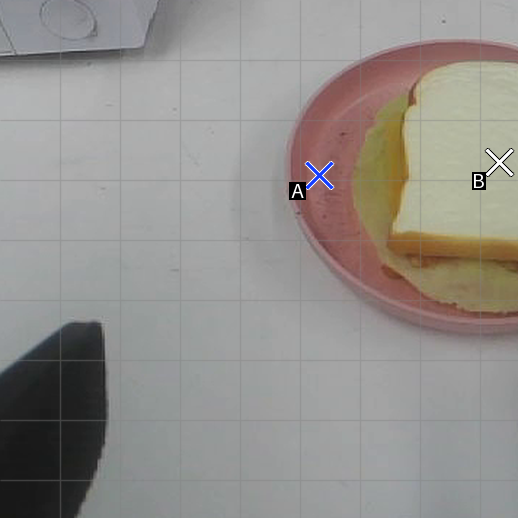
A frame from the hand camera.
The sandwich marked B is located 0.288m from the end effector's fingertips.
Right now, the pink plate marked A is 0.322m from the gripper tips.
